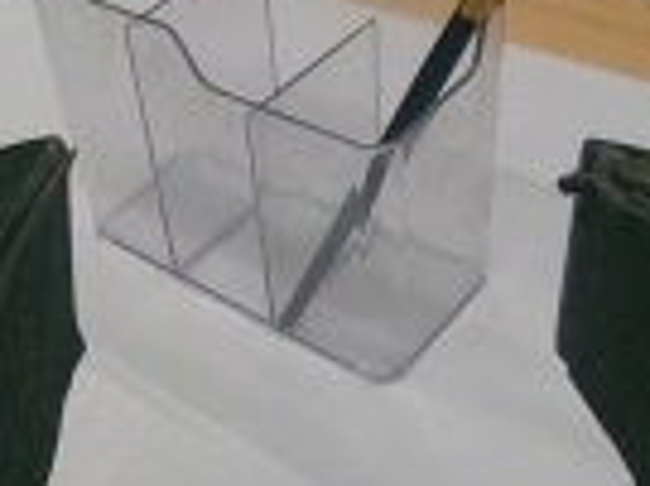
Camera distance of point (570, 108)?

Looks like 0.402 meters.

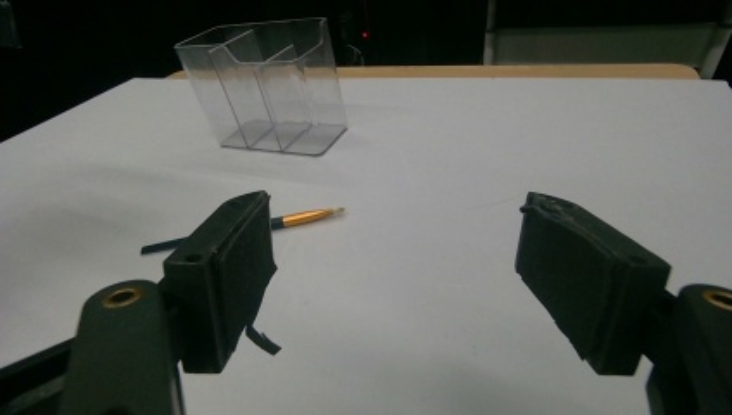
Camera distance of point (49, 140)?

Looks like 0.478 meters.

